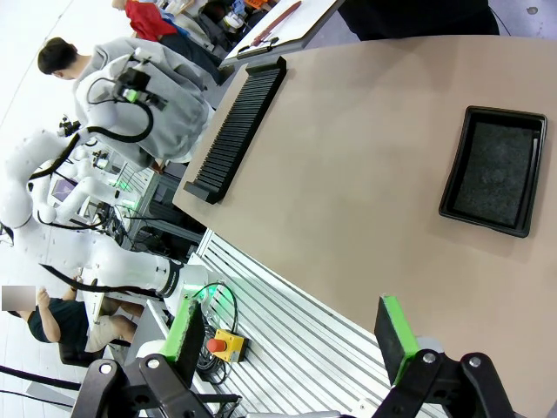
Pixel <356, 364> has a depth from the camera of 593mm.
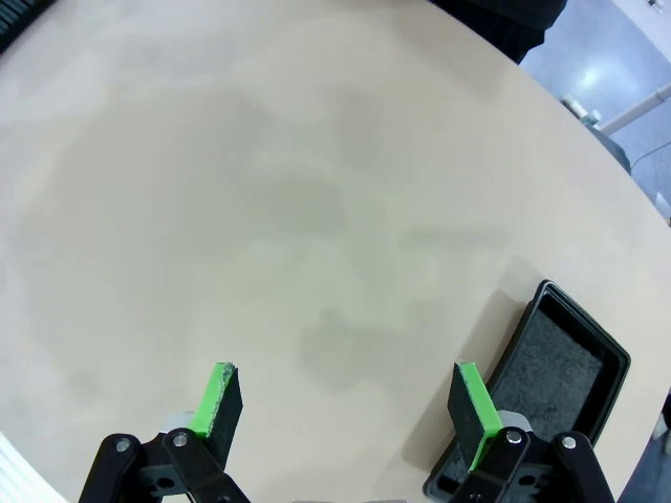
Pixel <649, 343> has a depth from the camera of 301mm.
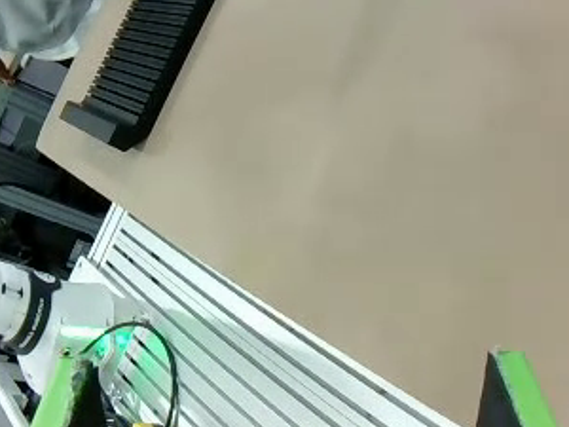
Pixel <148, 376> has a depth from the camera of 952mm.
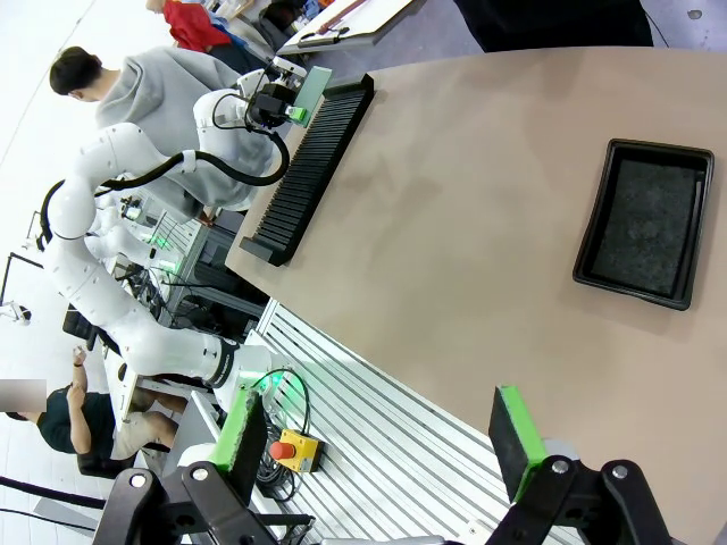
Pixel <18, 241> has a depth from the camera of 3204mm.
